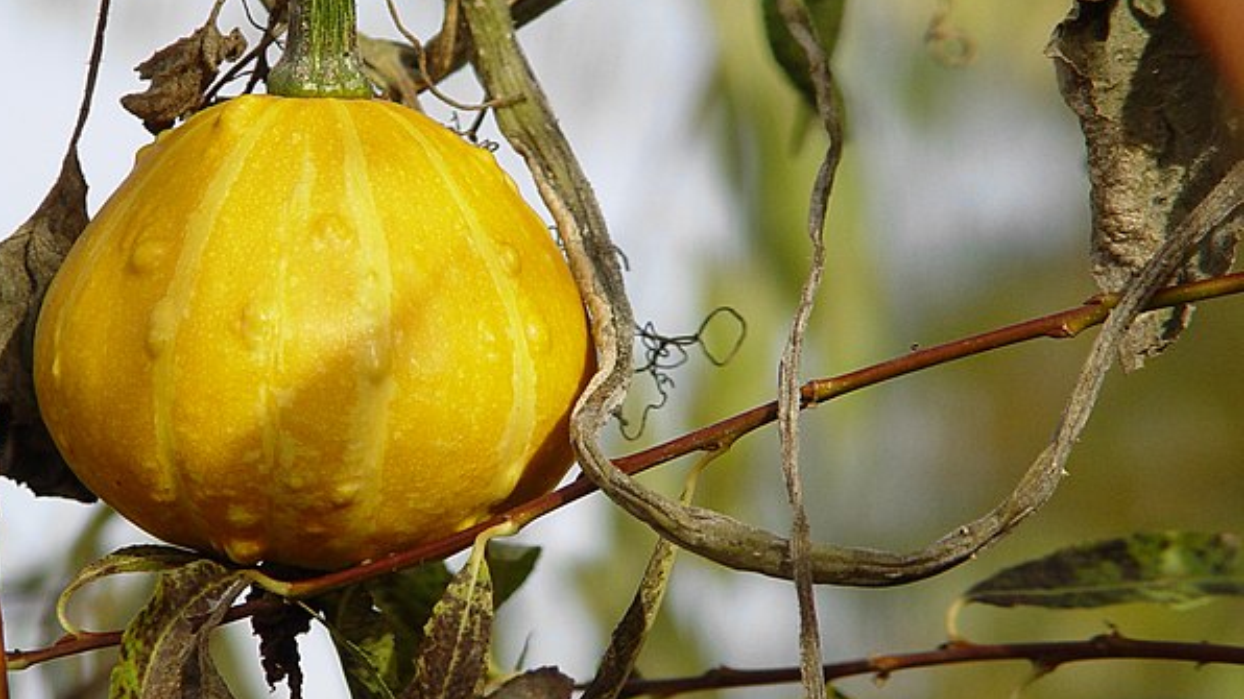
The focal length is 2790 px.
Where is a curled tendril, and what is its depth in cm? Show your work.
Location: (675, 357)
Endpoints: (618, 416), (731, 307)
Apparent size = sqrt((731 - 618)^2 + (416 - 307)^2) = 157 px
Physical size: about 2.6 cm
Distance from the camera = focal length * physical size / apparent size = 2790 * 2.6 / 157 = 46.2 cm
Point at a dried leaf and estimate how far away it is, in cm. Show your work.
Location: (15, 332)
Endpoints: (15, 478), (69, 149)
Apparent size = sqrt((69 - 15)^2 + (478 - 149)^2) = 333 px
Physical size: about 5.2 cm
Distance from the camera = focal length * physical size / apparent size = 2790 * 5.2 / 333 = 43.6 cm
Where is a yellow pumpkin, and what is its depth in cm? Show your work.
Location: (314, 334)
Endpoints: (34, 347), (585, 326)
Apparent size = sqrt((585 - 34)^2 + (347 - 326)^2) = 551 px
Physical size: about 7.8 cm
Distance from the camera = focal length * physical size / apparent size = 2790 * 7.8 / 551 = 39.5 cm
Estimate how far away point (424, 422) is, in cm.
38.9
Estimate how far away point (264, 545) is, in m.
0.399
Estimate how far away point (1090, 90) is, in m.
0.405
